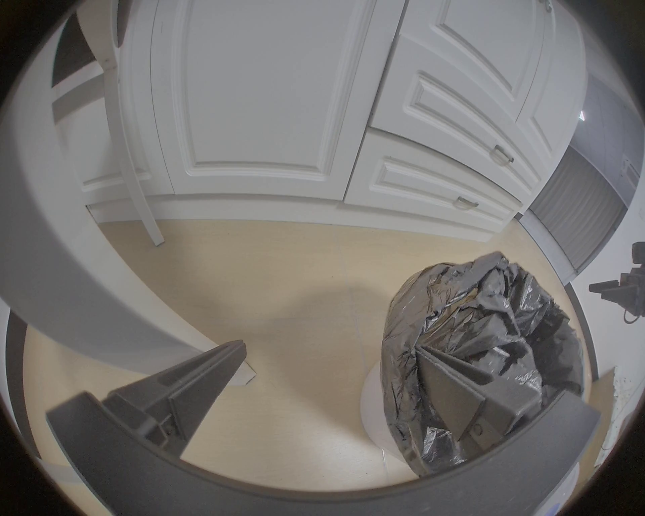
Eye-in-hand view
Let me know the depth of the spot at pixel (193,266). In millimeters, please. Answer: Roughly 316 millimeters
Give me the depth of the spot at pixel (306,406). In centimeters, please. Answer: Roughly 20.9 centimeters
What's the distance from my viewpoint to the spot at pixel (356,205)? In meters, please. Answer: Roughly 0.430 meters
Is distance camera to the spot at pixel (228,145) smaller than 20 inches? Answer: Yep
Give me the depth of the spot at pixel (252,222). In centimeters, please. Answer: Roughly 42.3 centimeters
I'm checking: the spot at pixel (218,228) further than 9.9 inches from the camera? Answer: Yep
